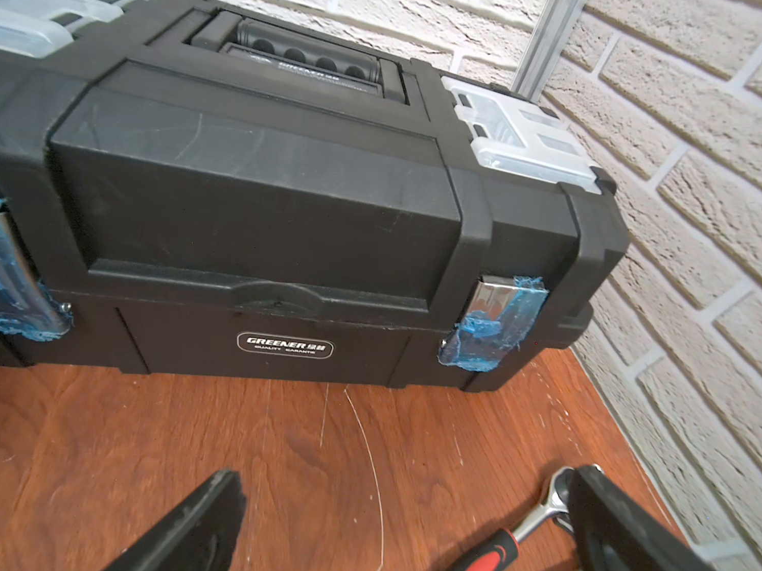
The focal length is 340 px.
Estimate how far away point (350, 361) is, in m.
0.24
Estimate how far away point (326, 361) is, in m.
0.24
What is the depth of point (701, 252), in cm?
32.1
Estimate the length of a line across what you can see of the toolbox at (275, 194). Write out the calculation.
Real size ≈ 26.4 cm
Opposite edges: (266, 377), (285, 23)
Apparent size = √((285 - 266)² + (377 - 23)²) = 355 px
